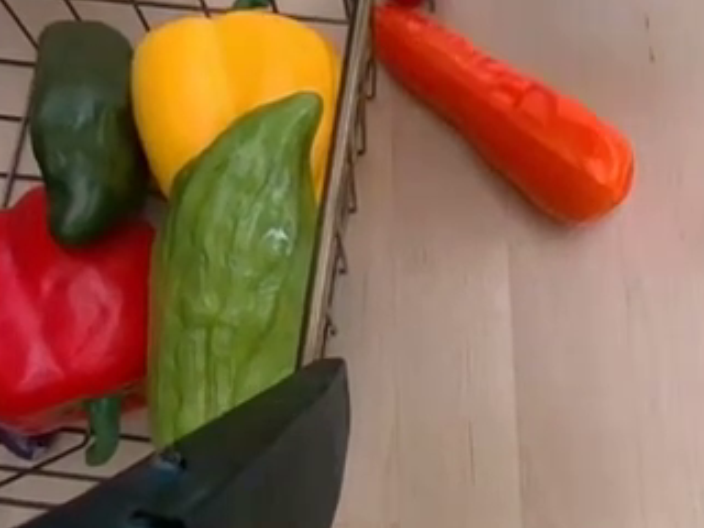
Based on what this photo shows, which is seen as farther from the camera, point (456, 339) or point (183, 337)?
point (456, 339)

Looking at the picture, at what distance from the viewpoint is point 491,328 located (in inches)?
11.10

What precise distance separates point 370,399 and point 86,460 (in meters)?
0.106

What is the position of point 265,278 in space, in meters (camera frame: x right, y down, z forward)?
(-0.024, 0.004, 0.212)

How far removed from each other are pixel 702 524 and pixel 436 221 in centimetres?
16.0

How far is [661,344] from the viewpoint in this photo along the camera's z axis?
0.268 meters

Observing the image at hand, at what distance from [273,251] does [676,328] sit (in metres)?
0.164

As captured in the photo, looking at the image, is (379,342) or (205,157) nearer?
(205,157)

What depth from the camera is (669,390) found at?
0.263 metres

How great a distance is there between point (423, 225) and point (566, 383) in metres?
0.088

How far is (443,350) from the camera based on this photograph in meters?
0.284

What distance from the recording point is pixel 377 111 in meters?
0.313

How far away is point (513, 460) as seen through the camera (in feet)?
0.882

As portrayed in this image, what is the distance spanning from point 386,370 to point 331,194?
0.335 feet

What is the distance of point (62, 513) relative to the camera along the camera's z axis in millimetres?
66

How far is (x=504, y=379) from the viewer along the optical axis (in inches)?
10.88

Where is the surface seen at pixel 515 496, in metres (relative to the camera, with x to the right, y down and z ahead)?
(0.063, 0.090, 0.266)

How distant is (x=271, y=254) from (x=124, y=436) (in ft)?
0.425

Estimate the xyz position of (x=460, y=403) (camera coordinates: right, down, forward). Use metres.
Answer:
(0.043, 0.056, 0.278)

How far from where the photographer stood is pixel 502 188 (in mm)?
295

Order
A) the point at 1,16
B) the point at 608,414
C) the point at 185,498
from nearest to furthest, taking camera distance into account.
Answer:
the point at 185,498 → the point at 608,414 → the point at 1,16

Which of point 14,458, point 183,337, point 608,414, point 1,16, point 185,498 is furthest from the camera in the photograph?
point 1,16
